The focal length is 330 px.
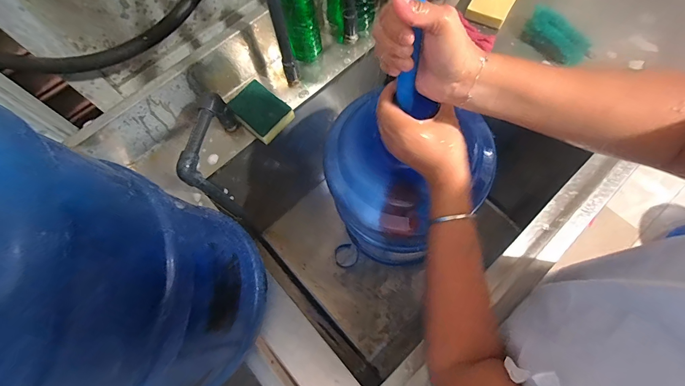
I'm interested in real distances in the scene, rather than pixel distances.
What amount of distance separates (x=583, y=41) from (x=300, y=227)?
0.739 metres

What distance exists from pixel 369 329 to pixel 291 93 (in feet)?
1.895

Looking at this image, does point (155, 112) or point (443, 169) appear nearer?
point (443, 169)

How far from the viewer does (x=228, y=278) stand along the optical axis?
1.188 ft

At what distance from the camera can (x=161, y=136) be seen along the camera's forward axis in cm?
59.4

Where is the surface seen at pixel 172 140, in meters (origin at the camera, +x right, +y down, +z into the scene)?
(-0.317, -0.098, 0.611)

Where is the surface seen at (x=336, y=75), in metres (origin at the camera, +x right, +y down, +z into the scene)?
(-0.012, -0.230, 0.644)

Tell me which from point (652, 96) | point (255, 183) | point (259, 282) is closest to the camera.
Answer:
point (652, 96)

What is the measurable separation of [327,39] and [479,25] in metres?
0.309

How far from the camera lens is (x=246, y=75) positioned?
0.636m

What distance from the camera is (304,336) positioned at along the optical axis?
47.0 centimetres

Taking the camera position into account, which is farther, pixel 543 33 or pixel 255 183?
pixel 255 183

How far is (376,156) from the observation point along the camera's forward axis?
0.467m

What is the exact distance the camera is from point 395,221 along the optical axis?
0.463 m

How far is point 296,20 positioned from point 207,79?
189mm

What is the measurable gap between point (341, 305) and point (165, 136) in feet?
1.804

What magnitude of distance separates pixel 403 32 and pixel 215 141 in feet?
1.387

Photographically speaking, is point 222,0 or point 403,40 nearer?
point 403,40

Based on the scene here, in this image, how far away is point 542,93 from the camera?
309 mm

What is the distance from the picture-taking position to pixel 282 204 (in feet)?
3.080

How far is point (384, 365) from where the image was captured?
76.0 cm

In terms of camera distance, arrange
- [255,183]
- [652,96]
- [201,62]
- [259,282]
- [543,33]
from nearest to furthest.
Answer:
[652,96] → [259,282] → [201,62] → [543,33] → [255,183]

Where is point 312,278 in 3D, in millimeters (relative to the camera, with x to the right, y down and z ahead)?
(-77, 221, 852)
